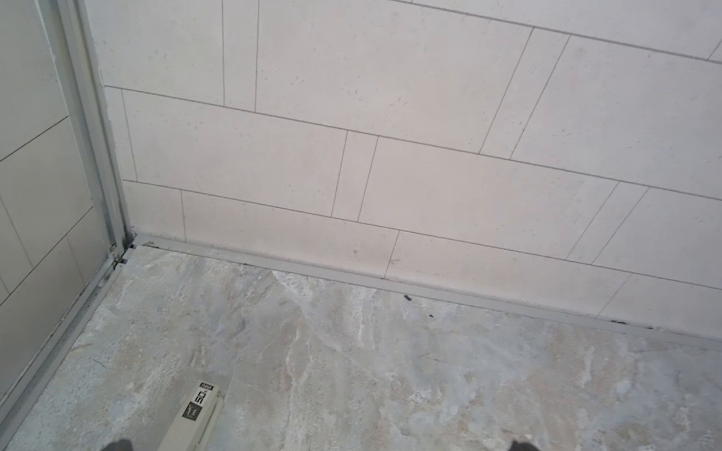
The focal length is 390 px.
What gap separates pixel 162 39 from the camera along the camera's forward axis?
39.5cm

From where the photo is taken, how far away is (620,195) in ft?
1.69

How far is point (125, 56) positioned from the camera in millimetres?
404

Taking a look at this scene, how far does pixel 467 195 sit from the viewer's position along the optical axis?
513 millimetres

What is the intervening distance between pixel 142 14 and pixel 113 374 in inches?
13.63

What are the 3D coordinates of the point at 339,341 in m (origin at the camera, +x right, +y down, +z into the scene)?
(-0.029, 0.132, 0.469)

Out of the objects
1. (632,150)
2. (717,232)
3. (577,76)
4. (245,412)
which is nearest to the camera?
(245,412)

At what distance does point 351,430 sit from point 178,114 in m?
0.38

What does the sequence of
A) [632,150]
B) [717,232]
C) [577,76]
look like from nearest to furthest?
[577,76] < [632,150] < [717,232]

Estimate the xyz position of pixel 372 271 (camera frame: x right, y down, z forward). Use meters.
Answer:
(0.012, 0.065, 0.583)

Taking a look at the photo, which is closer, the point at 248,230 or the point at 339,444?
the point at 339,444

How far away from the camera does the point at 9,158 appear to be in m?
0.34

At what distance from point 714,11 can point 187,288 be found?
23.81 inches

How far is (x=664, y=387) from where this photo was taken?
0.53 metres

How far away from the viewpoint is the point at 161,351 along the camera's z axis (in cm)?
40.7

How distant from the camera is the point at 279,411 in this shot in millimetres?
390

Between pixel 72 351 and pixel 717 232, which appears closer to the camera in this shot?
pixel 72 351

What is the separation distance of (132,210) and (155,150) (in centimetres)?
10.6

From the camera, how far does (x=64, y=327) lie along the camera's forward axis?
425mm

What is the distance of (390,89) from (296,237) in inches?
9.07

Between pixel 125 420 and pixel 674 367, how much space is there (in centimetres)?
66.7

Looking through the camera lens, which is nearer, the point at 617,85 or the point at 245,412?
the point at 245,412

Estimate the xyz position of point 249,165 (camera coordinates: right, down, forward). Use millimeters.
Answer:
(-144, -70, 483)
